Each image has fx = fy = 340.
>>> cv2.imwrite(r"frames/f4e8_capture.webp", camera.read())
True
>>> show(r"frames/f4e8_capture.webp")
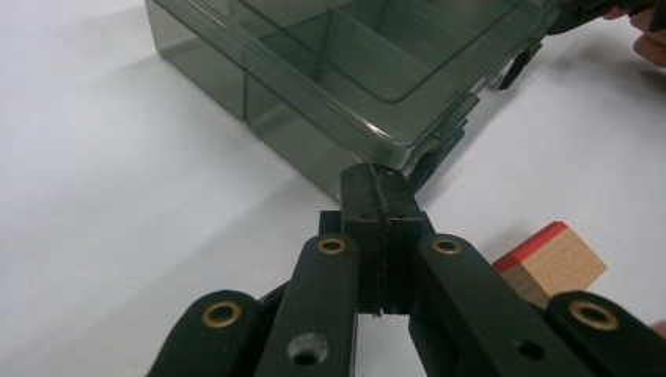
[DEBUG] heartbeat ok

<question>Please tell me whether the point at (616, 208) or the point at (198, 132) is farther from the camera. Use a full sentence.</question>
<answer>Comparing how far the point at (616, 208) and the point at (198, 132) are from the camera, the farther is the point at (616, 208).</answer>
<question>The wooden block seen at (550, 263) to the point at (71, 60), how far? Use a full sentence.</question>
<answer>As the crow flies, the wooden block seen at (550, 263) to the point at (71, 60) is 214 mm.</answer>
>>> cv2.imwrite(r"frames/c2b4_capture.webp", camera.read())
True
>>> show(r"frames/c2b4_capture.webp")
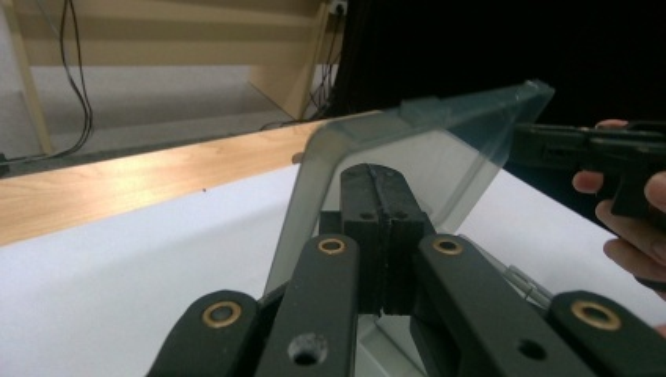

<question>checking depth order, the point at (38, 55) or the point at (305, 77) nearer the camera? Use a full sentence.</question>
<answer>Between the point at (38, 55) and the point at (305, 77), the one more in the foreground is the point at (38, 55).</answer>
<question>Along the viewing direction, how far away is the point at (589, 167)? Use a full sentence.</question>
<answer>The distance from the camera to the point at (589, 167) is 219 mm.</answer>
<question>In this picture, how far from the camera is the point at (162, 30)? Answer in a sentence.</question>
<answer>The camera's distance to the point at (162, 30) comes out to 1266 mm.</answer>
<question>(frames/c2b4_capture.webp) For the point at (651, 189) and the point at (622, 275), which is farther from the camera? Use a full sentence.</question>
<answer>Looking at the point at (651, 189) and the point at (622, 275), the one further back is the point at (622, 275).</answer>
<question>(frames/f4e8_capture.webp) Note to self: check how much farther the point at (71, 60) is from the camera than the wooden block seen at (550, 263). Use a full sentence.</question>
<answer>The point at (71, 60) is farther from the camera than the wooden block seen at (550, 263) by 23 mm.</answer>
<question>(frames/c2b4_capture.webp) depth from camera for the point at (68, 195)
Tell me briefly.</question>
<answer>The depth of the point at (68, 195) is 292 mm.</answer>
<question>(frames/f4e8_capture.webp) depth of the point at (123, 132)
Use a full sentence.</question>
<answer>From where the picture was taken, the point at (123, 132) is about 133 mm away.</answer>
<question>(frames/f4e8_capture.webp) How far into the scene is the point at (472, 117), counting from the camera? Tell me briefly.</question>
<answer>The depth of the point at (472, 117) is 192 mm.</answer>
